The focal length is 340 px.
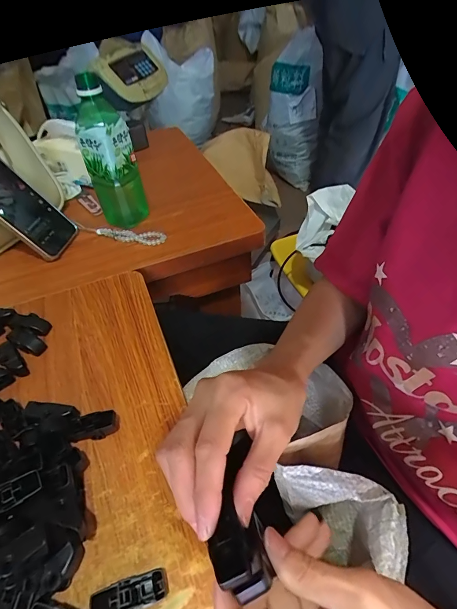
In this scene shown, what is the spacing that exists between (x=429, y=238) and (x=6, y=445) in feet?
1.24

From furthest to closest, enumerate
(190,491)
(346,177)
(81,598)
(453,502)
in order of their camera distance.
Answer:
1. (346,177)
2. (453,502)
3. (81,598)
4. (190,491)

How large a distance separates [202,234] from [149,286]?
0.368 feet

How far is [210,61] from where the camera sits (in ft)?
4.42

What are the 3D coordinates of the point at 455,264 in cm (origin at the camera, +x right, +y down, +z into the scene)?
(14.4, -2.6, 21.9)

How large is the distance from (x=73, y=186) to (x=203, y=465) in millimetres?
595

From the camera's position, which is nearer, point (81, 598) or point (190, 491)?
point (190, 491)

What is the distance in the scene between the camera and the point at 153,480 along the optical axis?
0.29m

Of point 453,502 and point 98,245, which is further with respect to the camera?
point 98,245

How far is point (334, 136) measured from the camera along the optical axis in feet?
3.44

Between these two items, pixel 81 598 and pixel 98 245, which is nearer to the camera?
pixel 81 598

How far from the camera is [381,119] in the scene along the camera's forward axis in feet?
3.39

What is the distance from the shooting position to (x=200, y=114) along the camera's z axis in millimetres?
1450

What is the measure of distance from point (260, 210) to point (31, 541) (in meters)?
1.26

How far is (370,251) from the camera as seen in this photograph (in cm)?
28.7

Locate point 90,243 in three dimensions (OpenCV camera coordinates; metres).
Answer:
(-0.210, -0.093, 0.525)

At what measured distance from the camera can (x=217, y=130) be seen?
204.1cm

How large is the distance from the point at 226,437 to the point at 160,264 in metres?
0.33

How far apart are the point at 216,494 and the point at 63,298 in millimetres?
350

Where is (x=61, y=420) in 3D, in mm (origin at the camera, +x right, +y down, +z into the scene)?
(-149, 103, 308)

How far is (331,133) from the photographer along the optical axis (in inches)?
41.66

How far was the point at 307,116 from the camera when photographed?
1467 mm

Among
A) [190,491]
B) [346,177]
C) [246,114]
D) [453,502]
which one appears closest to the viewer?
[190,491]
